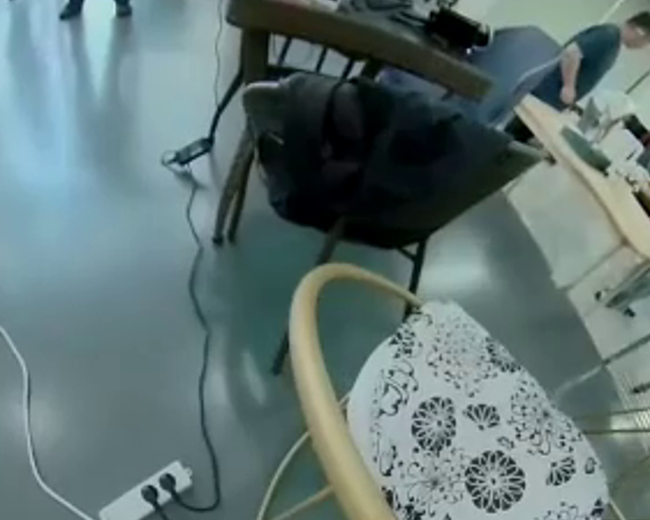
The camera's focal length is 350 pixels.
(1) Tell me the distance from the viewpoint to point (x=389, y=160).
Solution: Around 0.443 metres.
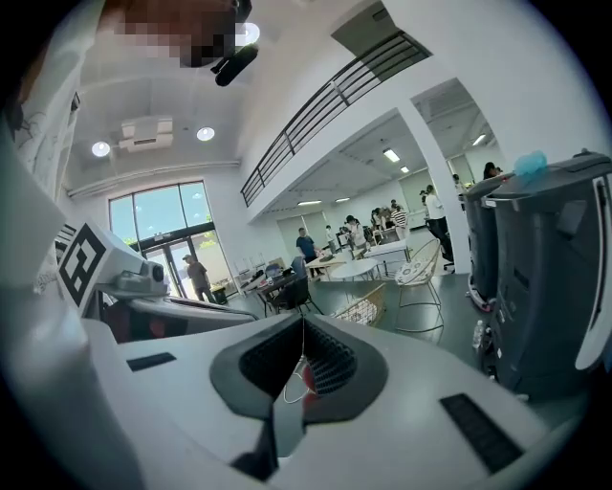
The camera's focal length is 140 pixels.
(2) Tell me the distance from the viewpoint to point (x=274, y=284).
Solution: Around 1.879 metres.
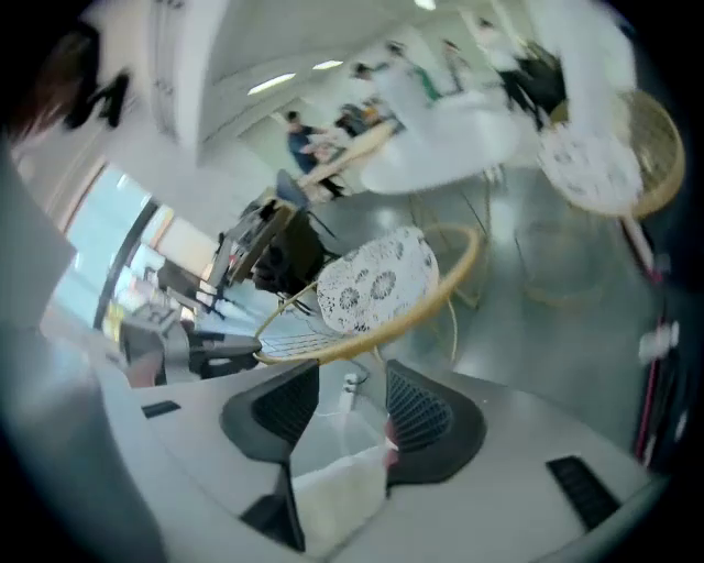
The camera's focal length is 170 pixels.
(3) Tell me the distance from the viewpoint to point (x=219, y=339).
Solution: Around 0.173 metres.
